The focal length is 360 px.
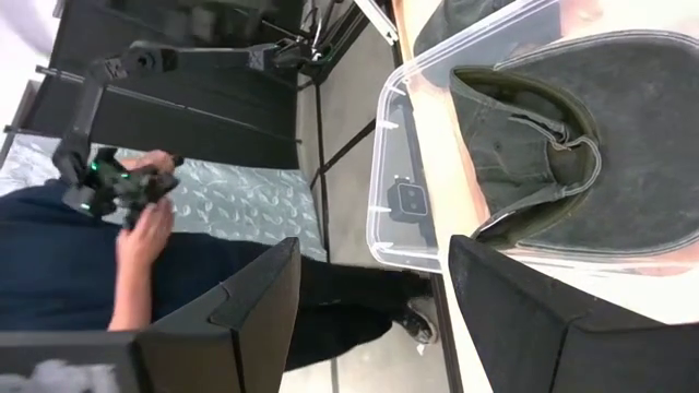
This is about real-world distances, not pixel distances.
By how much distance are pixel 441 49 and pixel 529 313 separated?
0.278 metres

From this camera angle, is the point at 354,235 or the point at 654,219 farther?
the point at 354,235

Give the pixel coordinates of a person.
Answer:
(120, 262)

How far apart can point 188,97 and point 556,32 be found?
266.2 centimetres

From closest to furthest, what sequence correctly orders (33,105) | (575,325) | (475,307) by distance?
(575,325)
(475,307)
(33,105)

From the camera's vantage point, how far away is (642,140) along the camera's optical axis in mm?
247

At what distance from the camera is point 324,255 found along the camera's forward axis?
2401 millimetres

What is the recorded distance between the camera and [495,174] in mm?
366

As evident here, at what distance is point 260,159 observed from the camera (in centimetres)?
262.1

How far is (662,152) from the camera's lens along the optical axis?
9.39 inches

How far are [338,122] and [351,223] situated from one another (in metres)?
0.792

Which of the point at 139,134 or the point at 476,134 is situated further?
the point at 139,134

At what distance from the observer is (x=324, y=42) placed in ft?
2.674

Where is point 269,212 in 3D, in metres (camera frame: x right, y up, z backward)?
(-0.534, -0.110, -2.396)

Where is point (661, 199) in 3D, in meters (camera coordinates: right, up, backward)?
(0.217, -0.002, -0.242)

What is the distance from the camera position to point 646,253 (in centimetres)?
24.5

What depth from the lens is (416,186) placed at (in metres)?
0.488

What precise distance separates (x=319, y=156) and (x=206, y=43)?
117.7 cm
